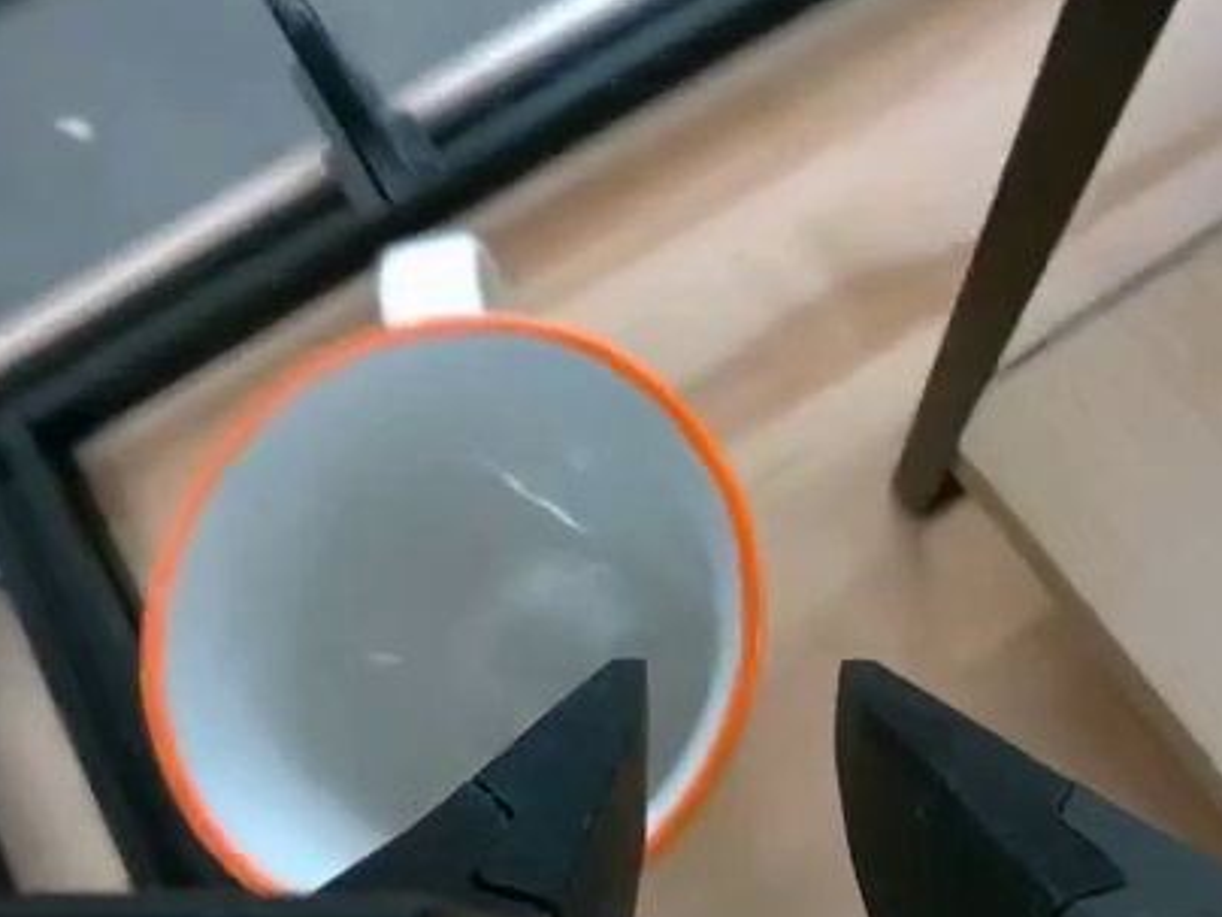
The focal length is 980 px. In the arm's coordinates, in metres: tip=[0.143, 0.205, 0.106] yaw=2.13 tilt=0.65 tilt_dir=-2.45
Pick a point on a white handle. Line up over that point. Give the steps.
White handle: pixel (434, 267)
Going straight down, the gripper lands at: (762, 771)
Error right in the image ≈ -0.051 m
Error up in the image ≈ 0.075 m
Image right, in the arm's axes = (cos(yaw), sin(yaw)) = (cos(2.13), sin(2.13)) = (-0.531, 0.848)
Image up, in the arm's axes = (-sin(yaw), cos(yaw)) = (-0.848, -0.531)
Move = error right · image right + error up · image up = -0.051 · (-0.531, 0.848) + 0.075 · (-0.848, -0.531) = (-0.037, -0.083) m
Target = tip + move = (0.143, 0.205) + (-0.037, -0.083) = (0.106, 0.122) m
Length of the move = √((-0.037)² + (-0.083)²) = 0.091 m
Lined up before moving (within 0.02 m)? 0.091 ≥ 0.02, so no
